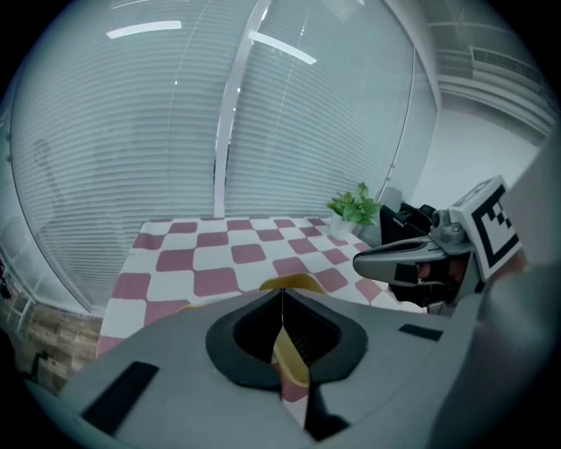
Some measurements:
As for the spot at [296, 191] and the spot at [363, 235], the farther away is the spot at [363, 235].
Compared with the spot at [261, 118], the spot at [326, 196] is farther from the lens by 0.293 metres.
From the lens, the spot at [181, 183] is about 0.352 metres away.
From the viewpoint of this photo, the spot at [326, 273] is 0.322 metres away.
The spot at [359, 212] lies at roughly 0.397 metres from the camera.
